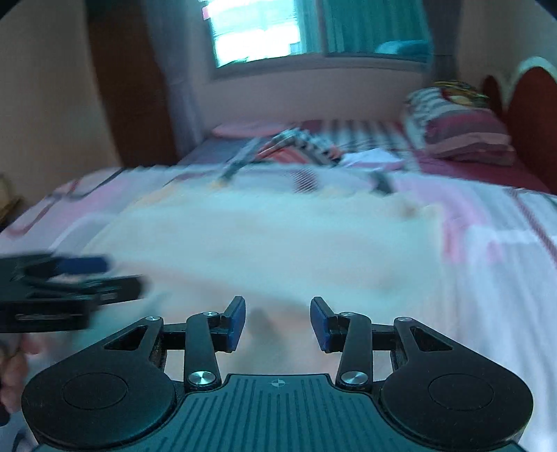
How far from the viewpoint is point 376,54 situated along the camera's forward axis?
1.339 meters

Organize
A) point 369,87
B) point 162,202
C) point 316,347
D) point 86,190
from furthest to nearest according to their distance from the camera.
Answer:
point 369,87, point 86,190, point 162,202, point 316,347

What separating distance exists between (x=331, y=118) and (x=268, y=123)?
443 mm

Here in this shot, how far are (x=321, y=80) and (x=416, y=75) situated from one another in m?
0.665

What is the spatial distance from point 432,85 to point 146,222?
1713 millimetres

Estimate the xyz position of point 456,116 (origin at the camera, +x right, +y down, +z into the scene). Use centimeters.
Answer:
(83.2, -56.1, 87.4)

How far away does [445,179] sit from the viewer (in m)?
0.312

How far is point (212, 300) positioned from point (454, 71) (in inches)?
76.50

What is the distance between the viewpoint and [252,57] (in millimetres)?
1641

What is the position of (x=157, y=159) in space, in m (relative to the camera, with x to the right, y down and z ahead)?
(-1.046, -0.708, 2.087)

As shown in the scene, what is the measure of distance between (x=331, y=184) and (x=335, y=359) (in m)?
0.239

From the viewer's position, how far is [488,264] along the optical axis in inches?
7.21

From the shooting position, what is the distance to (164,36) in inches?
51.68

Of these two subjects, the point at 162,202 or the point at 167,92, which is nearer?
the point at 162,202

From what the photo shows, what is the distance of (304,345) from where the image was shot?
0.521 ft

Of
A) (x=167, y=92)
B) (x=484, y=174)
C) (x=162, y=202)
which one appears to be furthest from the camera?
(x=167, y=92)

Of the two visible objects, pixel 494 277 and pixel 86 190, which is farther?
pixel 86 190

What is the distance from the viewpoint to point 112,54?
4.999 feet

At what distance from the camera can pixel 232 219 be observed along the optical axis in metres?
0.288

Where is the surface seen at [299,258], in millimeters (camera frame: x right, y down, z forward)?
(21, 17, 225)

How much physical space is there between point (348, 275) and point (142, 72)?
2289 millimetres

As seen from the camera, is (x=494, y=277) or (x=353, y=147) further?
(x=353, y=147)

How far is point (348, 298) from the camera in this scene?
184 mm
